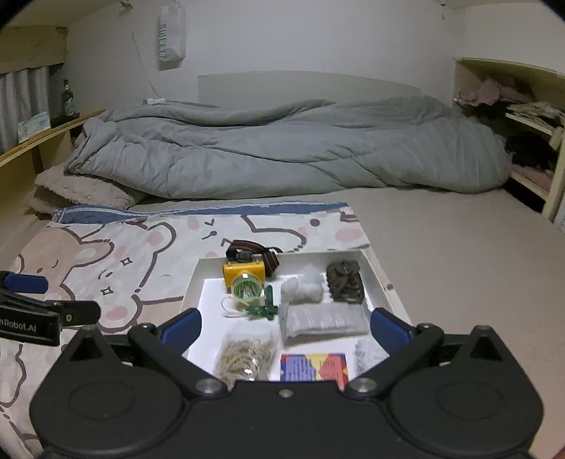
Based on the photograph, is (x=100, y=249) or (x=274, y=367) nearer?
(x=274, y=367)

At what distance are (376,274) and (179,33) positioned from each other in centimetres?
131.6

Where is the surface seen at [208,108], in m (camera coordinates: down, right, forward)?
(-0.636, -0.369, 1.061)

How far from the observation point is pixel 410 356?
6.7cm

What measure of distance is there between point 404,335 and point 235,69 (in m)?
1.35

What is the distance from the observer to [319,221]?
0.66 meters

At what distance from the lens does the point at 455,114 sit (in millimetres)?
1031

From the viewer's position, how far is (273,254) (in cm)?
48.2

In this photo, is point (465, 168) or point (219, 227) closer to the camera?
point (219, 227)

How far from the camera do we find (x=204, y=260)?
48.3 centimetres

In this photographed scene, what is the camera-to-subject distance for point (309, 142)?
2.740ft

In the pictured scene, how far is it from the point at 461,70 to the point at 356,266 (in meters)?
1.49

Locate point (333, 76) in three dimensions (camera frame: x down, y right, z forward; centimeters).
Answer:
(-82.8, 22.4, 108.6)

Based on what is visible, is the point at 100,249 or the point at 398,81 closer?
the point at 100,249

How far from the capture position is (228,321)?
1.367ft

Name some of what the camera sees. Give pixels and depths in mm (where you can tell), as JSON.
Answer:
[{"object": "green bottle", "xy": [68, 99]}, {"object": "colourful card box", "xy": [312, 367], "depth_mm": 324}, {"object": "grey packet", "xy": [323, 320], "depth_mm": 388}, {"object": "dark coiled cord", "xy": [344, 283]}, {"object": "yellow headlamp", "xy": [243, 274], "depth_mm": 425}, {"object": "white tray", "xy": [197, 278], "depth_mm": 462}]

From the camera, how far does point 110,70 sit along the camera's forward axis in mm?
936

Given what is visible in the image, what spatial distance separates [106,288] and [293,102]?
3.356ft
